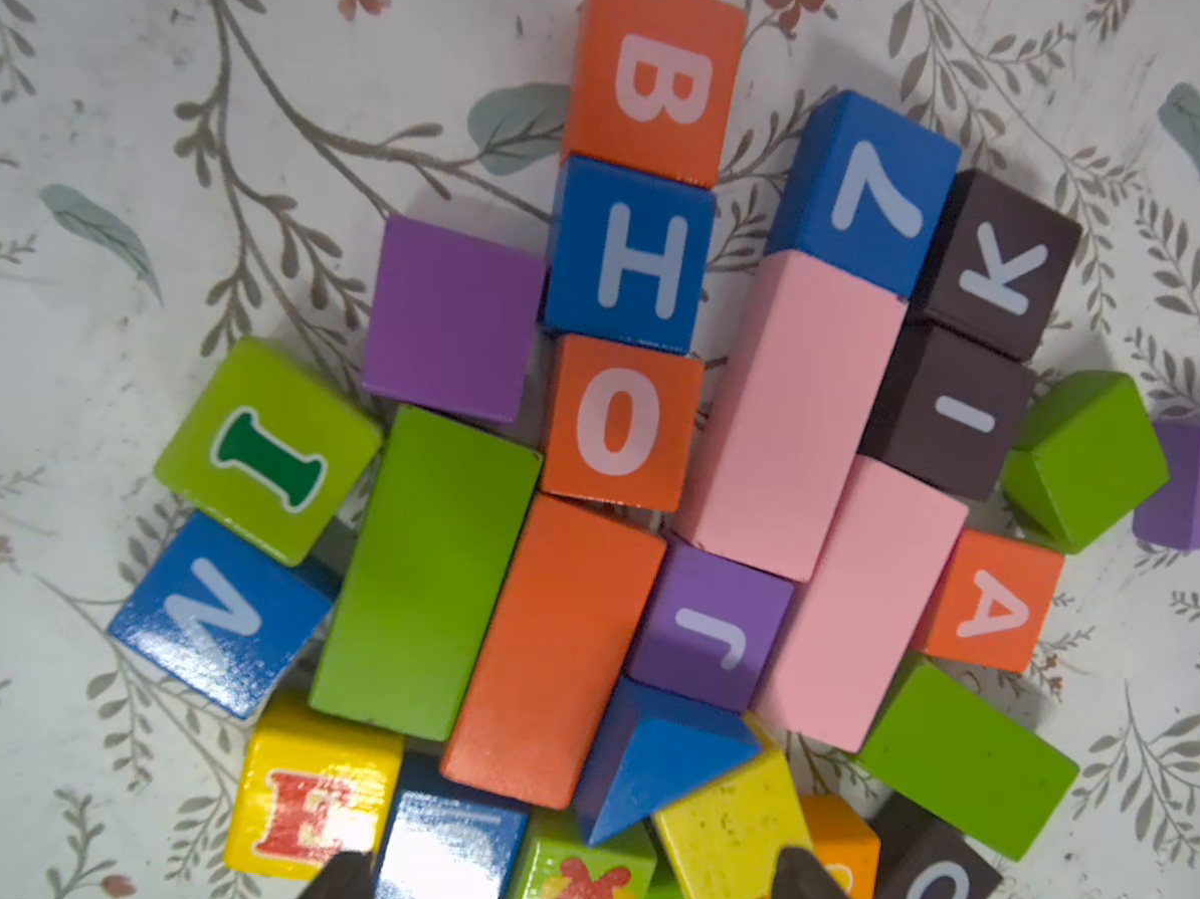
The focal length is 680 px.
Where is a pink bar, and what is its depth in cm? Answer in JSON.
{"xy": [860, 607], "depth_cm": 15.3}
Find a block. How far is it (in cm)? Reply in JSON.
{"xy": [992, 607], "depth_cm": 15.9}
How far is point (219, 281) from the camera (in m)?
0.129
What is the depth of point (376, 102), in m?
0.128
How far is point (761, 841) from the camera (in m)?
0.142
